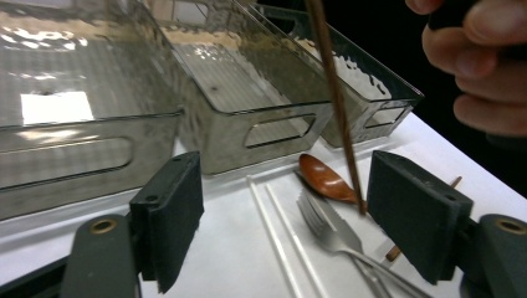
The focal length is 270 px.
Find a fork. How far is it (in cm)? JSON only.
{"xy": [325, 232], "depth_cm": 24.0}
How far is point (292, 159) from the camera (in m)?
0.31
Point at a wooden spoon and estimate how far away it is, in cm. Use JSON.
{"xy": [325, 180], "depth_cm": 27.6}
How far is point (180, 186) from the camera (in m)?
0.08
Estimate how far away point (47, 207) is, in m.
0.18
